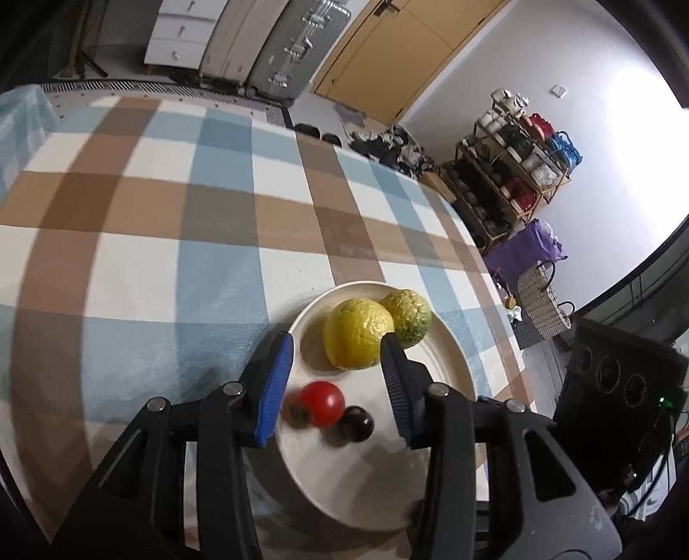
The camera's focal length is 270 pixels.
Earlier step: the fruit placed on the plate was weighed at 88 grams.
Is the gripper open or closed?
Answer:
The gripper is open.
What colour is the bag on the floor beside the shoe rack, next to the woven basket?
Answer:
The bag is purple.
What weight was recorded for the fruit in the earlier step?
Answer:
88 grams
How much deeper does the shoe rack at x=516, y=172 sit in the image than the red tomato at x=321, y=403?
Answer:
129.5 centimetres
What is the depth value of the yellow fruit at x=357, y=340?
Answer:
18.0 centimetres
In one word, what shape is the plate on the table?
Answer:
Round
